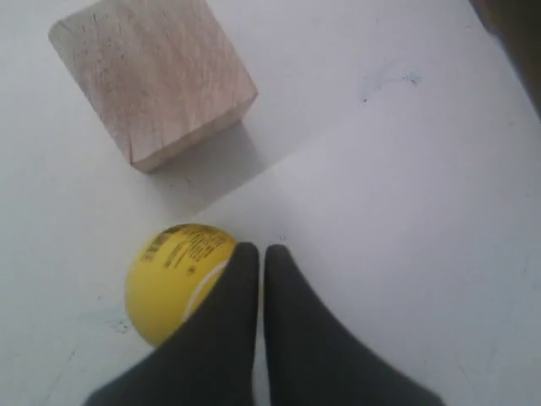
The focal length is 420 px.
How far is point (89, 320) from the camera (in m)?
0.211
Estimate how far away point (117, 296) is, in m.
0.215
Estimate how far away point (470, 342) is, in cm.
25.0
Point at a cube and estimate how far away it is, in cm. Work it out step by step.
Location: (151, 76)
Opposite edges: (92, 105), (220, 27)
Size in the image = √((220 - 92)² + (105 - 27)²) = 150 px
Physical size ≈ 6.1 cm
Depth = focal length × physical size / size in the image = 420 × 6.1 / 150 = 17.1 cm
